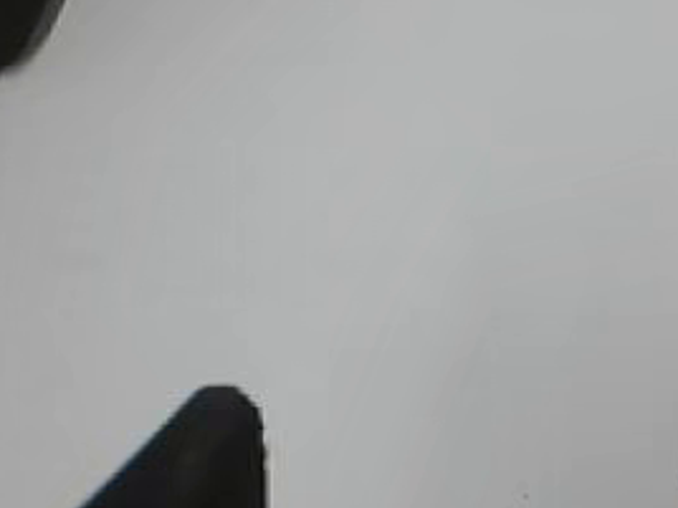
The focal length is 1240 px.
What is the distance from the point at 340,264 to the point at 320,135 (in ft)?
0.159

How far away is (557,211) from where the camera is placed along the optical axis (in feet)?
1.238

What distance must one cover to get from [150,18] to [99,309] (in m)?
0.111

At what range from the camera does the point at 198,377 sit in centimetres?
35.6

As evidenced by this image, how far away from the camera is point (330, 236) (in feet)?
1.240

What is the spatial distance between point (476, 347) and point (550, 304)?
0.026 m

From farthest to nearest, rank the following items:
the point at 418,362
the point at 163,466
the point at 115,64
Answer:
1. the point at 115,64
2. the point at 418,362
3. the point at 163,466

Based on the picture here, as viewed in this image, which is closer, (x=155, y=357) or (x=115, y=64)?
(x=155, y=357)

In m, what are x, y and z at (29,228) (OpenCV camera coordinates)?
(-0.091, -0.008, 0.385)

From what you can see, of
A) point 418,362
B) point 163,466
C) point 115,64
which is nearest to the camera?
point 163,466

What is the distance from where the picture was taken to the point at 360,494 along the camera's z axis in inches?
13.19

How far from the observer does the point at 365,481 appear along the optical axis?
1.104 ft

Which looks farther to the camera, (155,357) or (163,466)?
(155,357)

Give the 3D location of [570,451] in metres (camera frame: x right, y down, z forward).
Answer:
(0.063, 0.054, 0.337)

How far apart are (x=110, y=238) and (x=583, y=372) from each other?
14.6 cm

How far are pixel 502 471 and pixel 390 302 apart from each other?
6.1 cm

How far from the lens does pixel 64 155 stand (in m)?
0.399

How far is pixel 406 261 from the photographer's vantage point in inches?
14.63

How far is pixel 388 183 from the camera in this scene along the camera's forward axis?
0.387 meters

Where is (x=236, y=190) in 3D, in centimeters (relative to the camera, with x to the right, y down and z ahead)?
(-3.1, -2.0, 38.8)

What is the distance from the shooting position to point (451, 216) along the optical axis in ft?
1.244

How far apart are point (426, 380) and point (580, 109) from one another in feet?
0.359
